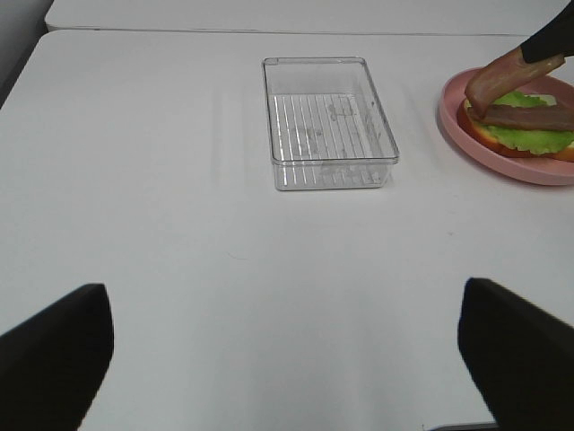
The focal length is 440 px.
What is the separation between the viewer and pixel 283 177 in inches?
18.82

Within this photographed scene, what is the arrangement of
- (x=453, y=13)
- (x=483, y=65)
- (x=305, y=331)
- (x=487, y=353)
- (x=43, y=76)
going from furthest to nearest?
(x=453, y=13)
(x=483, y=65)
(x=43, y=76)
(x=305, y=331)
(x=487, y=353)

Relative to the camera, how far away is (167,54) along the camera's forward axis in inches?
25.16

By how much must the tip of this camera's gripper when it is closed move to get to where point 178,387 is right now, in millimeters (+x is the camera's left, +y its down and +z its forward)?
(82, 114, 220)

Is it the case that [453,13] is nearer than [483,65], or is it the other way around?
[483,65]

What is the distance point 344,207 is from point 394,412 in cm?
20.1

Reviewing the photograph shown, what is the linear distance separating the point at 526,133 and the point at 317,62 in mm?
263

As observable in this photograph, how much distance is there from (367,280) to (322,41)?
16.47 inches

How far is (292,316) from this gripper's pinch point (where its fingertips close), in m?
0.273

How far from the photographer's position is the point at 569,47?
1.406 ft

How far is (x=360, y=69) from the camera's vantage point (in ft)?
1.854

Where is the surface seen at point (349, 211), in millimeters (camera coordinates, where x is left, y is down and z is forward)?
(-67, 16, 466)

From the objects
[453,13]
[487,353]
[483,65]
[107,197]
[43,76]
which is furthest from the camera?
[453,13]

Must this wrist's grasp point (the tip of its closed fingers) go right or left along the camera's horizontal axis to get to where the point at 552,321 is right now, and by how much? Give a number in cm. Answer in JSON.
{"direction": "right", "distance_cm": 5.6}

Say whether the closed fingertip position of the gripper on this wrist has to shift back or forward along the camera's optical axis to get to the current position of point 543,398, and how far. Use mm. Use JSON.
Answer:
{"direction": "back", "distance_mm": 33}

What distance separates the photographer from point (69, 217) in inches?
17.31

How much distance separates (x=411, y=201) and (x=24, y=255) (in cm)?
38.5

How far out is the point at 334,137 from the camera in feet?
1.781

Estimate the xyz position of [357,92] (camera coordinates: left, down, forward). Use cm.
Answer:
(-9.5, -13.7, 58.4)

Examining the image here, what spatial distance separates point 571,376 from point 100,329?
10.4 cm

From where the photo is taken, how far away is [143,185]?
1.553 ft

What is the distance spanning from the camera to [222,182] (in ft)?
1.582

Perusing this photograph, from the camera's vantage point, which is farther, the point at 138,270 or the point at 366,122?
the point at 366,122

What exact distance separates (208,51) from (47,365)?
2.012ft

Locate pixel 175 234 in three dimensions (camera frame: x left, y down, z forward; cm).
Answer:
(10.8, 3.8, 43.3)

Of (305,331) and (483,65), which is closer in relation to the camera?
(305,331)

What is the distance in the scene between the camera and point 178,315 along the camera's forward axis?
14.92 inches
